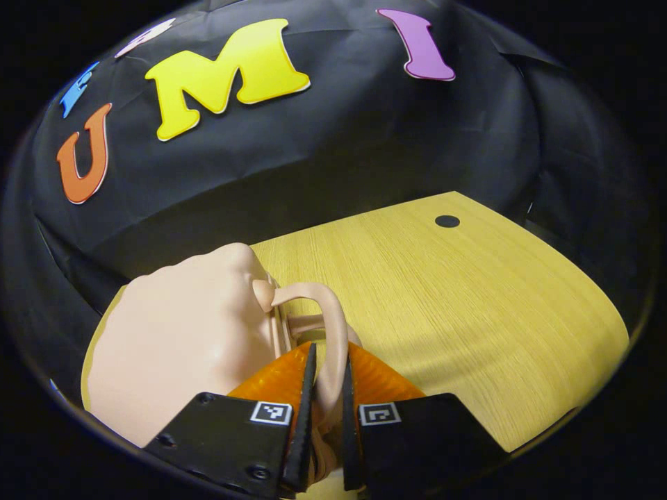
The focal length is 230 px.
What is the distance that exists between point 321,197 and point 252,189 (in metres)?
0.13

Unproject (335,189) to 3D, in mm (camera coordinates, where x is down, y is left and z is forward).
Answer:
(-131, -4, 403)

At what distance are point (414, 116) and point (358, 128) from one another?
4.90 inches

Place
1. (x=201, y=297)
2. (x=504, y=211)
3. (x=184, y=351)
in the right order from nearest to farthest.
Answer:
(x=184, y=351) → (x=201, y=297) → (x=504, y=211)

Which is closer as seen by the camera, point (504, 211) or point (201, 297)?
point (201, 297)

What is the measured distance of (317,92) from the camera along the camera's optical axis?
29.0cm

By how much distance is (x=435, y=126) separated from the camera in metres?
0.36

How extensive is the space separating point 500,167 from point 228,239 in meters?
0.69

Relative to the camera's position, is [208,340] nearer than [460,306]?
Yes

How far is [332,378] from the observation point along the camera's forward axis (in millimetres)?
95

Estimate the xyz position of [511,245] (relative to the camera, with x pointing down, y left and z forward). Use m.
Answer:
(-0.010, -0.308, 0.289)

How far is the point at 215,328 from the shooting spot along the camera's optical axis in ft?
0.35

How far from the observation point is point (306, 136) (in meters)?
0.34

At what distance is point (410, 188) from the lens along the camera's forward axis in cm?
43.1

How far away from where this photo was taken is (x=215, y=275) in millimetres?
148

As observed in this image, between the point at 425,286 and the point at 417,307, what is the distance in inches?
1.61

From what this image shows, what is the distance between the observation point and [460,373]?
15.5 cm

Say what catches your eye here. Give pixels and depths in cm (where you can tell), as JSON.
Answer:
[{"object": "suitcase handle", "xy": [331, 326]}, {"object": "wooden table", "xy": [462, 305], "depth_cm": 22.6}, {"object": "pink suitcase", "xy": [184, 347], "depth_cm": 9.8}]
